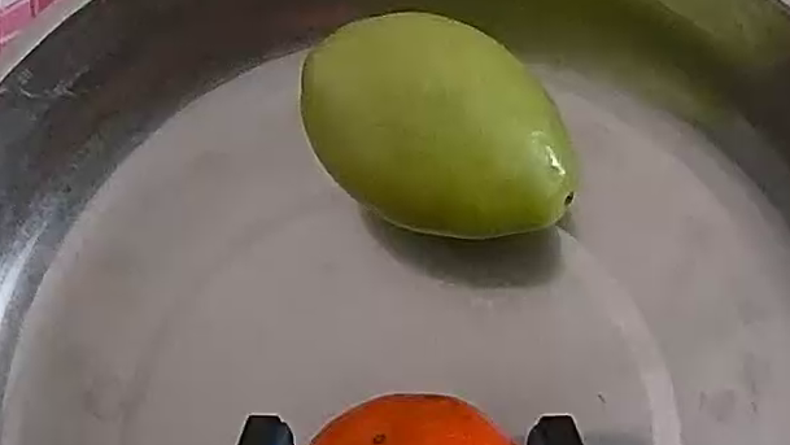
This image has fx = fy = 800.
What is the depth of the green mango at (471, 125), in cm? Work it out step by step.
Actual size ≈ 4.7 cm
Opposite edges: (304, 125), (563, 125)
Size in pixels = 563 - 304 = 259 px
Distance from the camera = focal length * actual size / size in pixels = 800 * 4.7 / 259 = 14.5 cm
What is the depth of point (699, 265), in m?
0.147
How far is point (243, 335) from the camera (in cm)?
16.2
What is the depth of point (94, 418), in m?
0.163
